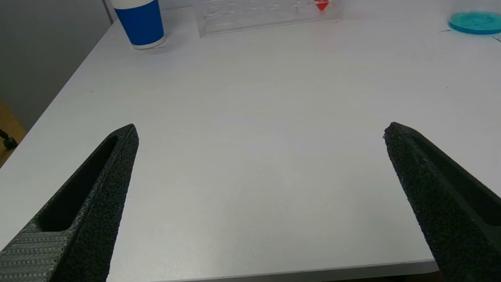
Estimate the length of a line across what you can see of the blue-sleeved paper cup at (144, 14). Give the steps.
True size ≈ 6.6 cm
Opposite edges: (119, 19), (160, 11)
Size in the image = √((160 − 119)² + (19 − 11)²) = 42 px
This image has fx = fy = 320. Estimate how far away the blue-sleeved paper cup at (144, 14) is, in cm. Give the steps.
Distance from the camera = focal length × true size ÷ size in the image = 320 × 6.6 ÷ 42 = 50.3 cm
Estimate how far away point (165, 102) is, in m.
0.401
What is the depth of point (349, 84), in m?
0.372
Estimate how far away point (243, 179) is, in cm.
28.5
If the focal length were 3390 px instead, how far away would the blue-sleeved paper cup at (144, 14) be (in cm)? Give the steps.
Distance from the camera = focal length × true size ÷ size in the image = 3390 × 6.6 ÷ 42 = 532.7 cm
